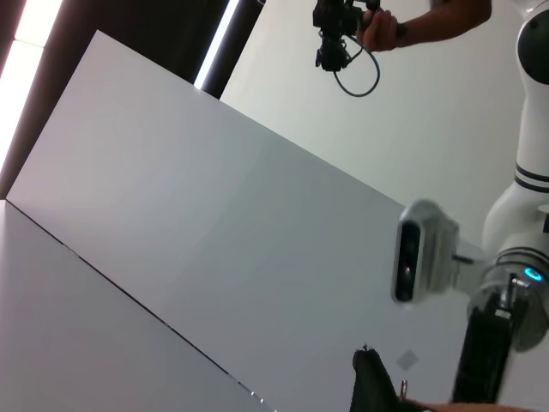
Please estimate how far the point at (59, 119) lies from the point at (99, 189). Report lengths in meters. 0.163 m.
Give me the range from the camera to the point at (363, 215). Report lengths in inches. 32.2 in.
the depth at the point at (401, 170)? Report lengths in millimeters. 2004 mm.
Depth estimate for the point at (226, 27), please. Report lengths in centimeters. 330.9 cm.
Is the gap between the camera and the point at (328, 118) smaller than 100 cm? No.
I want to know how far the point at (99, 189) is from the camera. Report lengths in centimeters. 95.3 cm.
